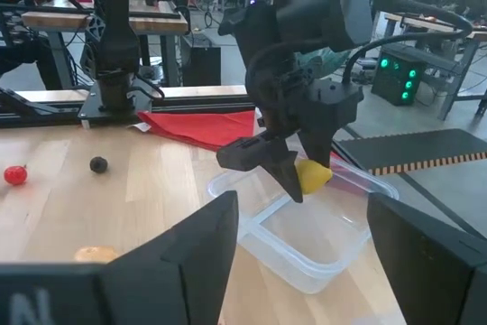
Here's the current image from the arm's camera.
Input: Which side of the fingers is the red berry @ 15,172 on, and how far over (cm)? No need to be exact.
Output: Left: 35 centimeters
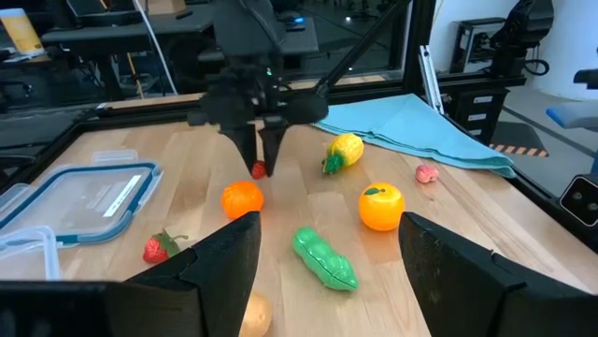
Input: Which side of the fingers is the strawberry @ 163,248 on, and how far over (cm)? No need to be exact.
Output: Left: 16 centimeters
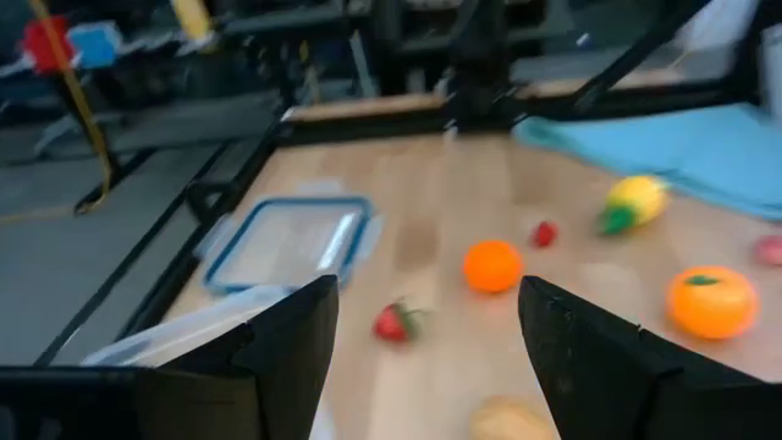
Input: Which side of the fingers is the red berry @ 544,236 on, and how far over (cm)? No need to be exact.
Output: Right: 15 centimeters
